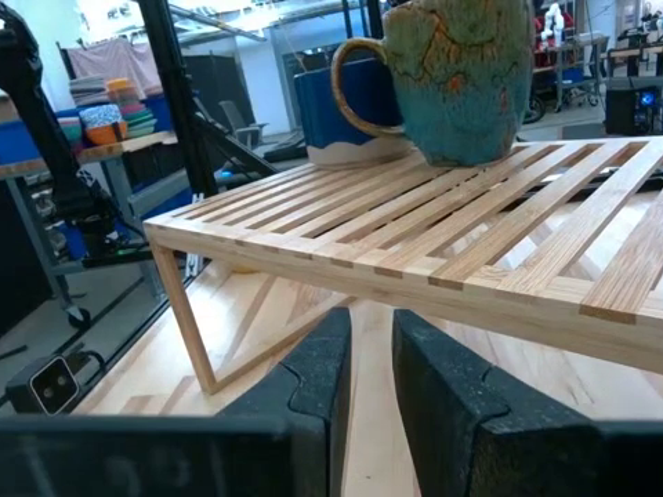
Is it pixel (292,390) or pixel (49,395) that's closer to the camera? pixel (292,390)
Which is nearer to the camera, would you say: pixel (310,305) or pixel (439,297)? pixel (439,297)
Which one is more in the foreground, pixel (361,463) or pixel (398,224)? pixel (398,224)
